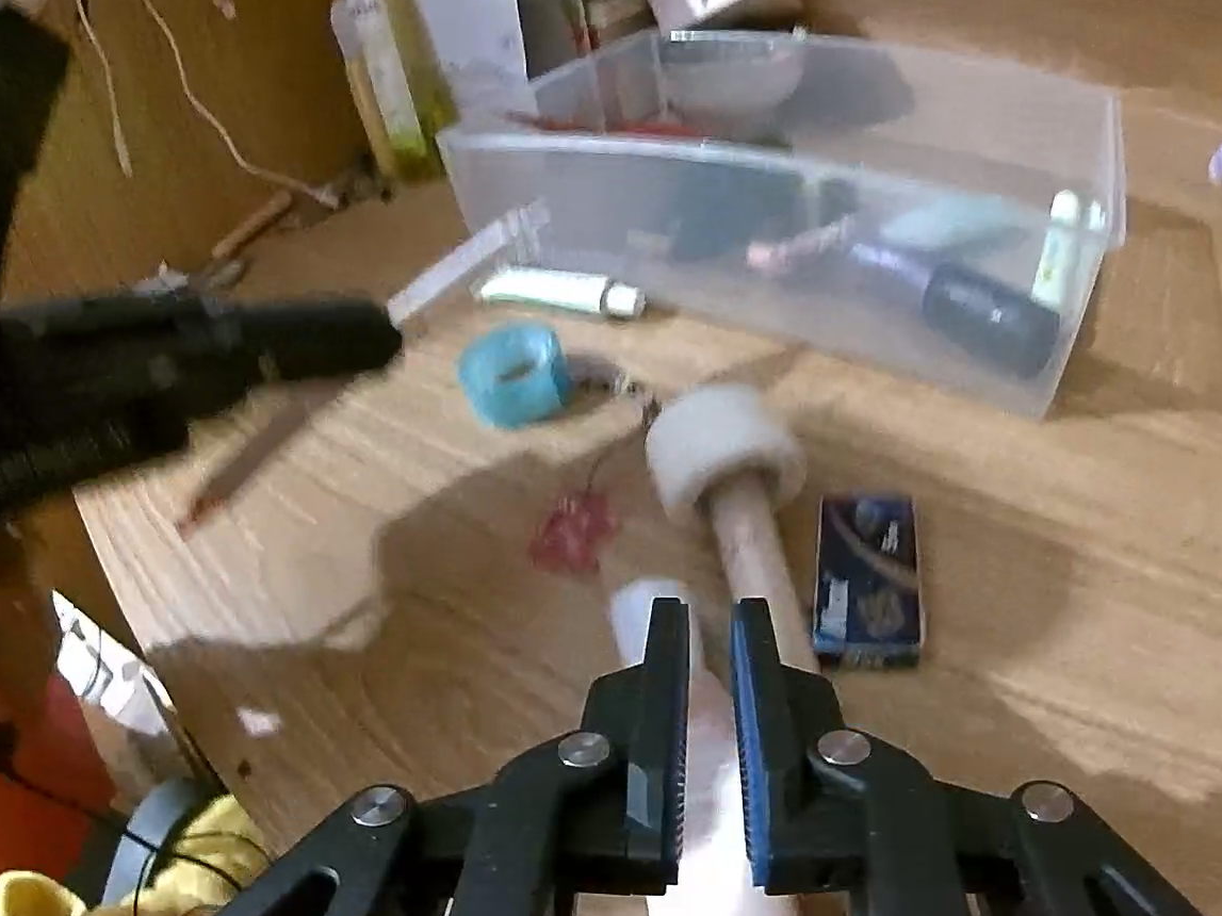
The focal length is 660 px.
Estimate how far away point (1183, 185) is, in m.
0.301
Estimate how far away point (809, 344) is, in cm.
23.5
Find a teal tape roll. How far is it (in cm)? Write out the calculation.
Pixel: (512, 374)
Opposite edges: (465, 393), (565, 357)
Size in pixels = sqrt((565 - 465)^2 + (393 - 357)^2) = 106 px
True size ≈ 3.7 cm
Distance = focal length * true size / size in pixels = 660 * 3.7 / 106 = 23.0 cm
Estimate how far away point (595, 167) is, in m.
0.216
